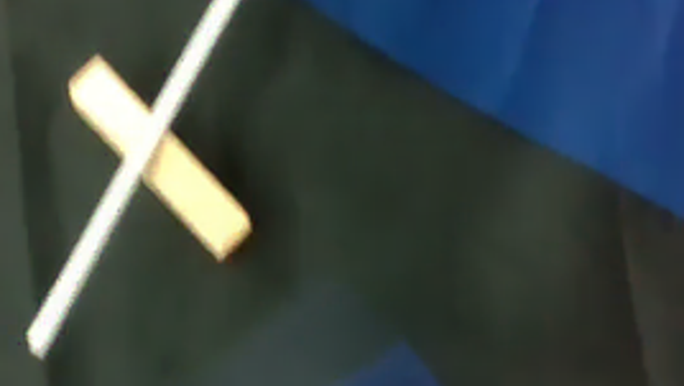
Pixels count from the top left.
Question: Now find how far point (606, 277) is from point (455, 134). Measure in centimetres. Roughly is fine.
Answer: Roughly 7cm.

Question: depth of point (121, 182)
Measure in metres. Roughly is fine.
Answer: Roughly 0.38m.

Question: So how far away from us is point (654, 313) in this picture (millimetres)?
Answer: Roughly 416mm.

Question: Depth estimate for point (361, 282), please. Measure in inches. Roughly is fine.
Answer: Roughly 16in.

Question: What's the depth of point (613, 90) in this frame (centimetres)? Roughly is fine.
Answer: Roughly 42cm.

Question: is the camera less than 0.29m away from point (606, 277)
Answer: No.

